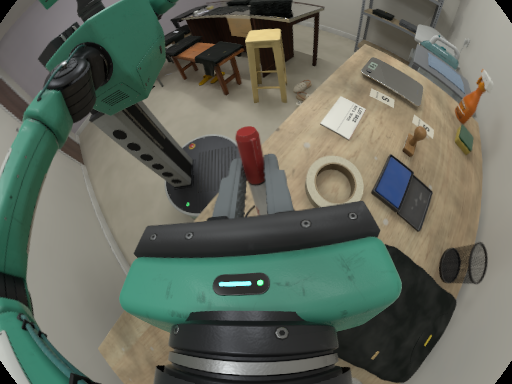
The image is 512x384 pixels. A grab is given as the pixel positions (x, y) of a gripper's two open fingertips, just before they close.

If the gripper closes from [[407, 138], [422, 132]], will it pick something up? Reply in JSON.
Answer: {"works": true}

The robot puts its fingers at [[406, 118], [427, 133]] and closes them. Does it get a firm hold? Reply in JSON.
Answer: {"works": false, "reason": "misses"}

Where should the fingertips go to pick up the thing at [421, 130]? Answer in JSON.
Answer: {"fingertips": [[408, 129], [424, 142]]}

